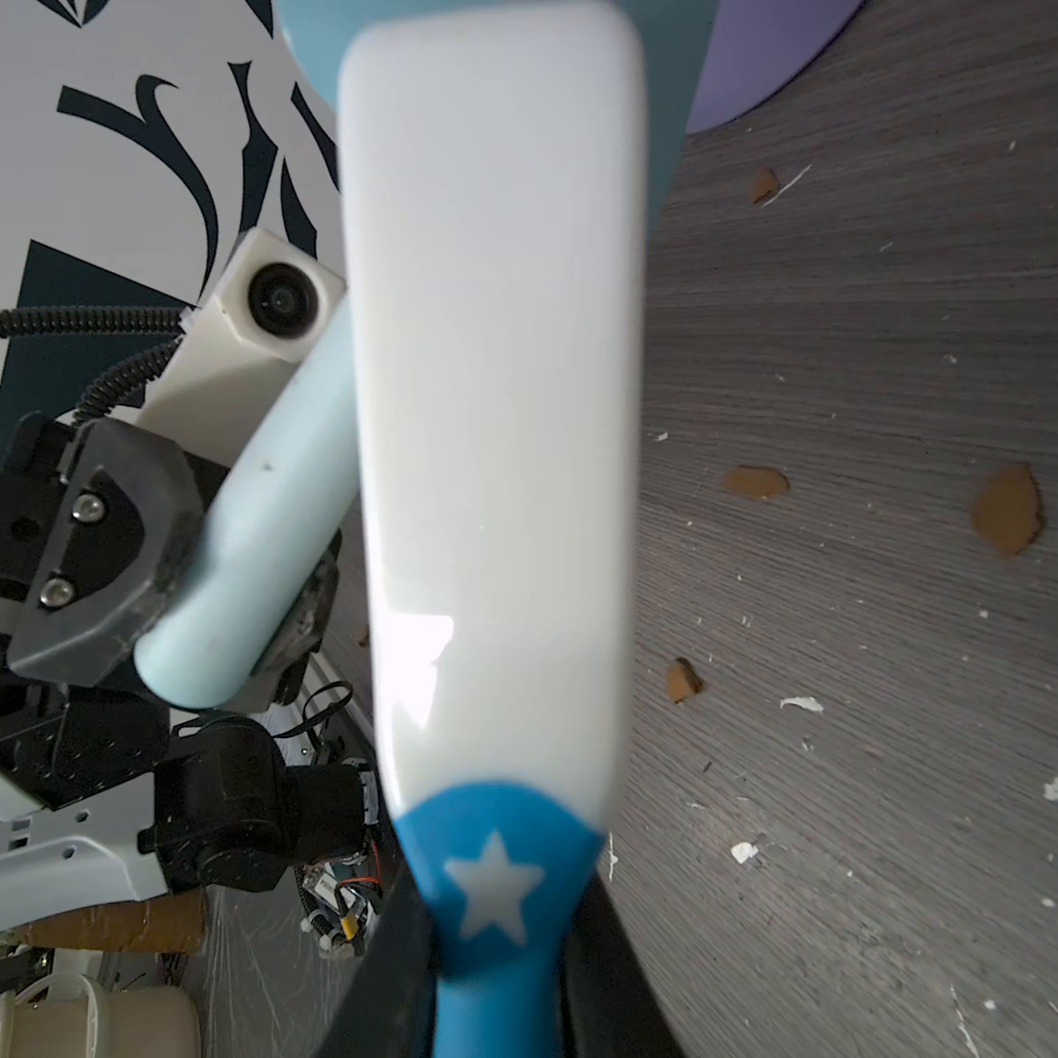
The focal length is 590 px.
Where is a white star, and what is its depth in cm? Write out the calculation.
Location: (498, 883)
Edge pixels: (488, 924), (497, 831)
Span in pixels = sqrt((497 - 488)^2 + (924 - 831)^2) = 93 px
True span: about 1.0 cm
Distance = focal length * true span / span in pixels = 590 * 1.0 / 93 = 6.3 cm
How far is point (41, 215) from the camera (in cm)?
48.8
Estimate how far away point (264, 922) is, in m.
0.565
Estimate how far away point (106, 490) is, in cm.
15.4
